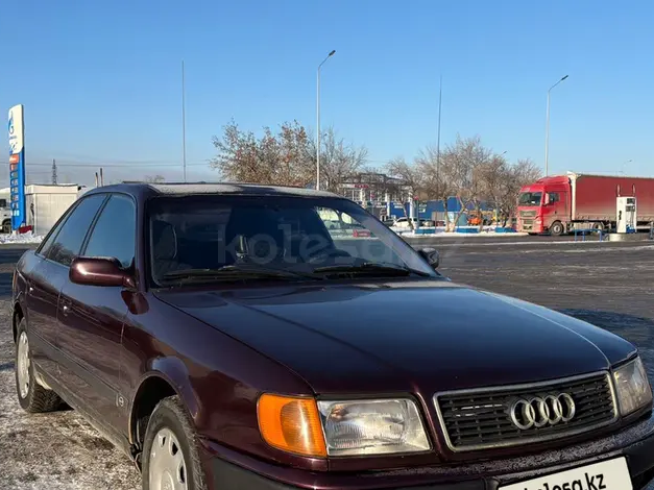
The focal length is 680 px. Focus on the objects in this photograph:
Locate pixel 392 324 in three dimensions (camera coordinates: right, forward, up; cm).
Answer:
(24, 245, -29)

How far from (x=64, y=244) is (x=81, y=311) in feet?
3.50

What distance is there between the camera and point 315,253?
346 cm

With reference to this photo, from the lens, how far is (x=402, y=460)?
6.42ft

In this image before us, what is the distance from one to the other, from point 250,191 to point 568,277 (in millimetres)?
12279

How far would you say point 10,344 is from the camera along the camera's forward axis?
6.94m

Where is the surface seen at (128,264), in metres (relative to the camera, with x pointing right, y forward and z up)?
(-0.92, 3.17, -0.09)

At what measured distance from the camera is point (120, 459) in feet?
12.1

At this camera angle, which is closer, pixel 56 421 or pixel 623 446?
pixel 623 446

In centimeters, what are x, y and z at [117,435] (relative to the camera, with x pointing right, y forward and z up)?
(-91, 297, -83)

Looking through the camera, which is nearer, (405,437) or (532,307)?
(405,437)

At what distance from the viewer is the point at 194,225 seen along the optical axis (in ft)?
10.9

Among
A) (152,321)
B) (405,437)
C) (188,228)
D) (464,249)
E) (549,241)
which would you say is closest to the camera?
(405,437)

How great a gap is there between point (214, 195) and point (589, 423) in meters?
2.14

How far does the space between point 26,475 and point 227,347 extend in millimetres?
1887

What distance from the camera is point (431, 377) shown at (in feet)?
6.67

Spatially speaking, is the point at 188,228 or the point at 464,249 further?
the point at 464,249

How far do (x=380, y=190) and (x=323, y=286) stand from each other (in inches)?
2245

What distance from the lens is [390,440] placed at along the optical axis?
199 centimetres

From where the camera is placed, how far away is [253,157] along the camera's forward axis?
141 ft

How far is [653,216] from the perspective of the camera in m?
42.0

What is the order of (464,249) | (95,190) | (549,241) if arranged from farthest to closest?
1. (549,241)
2. (464,249)
3. (95,190)

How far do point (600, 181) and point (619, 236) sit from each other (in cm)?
661
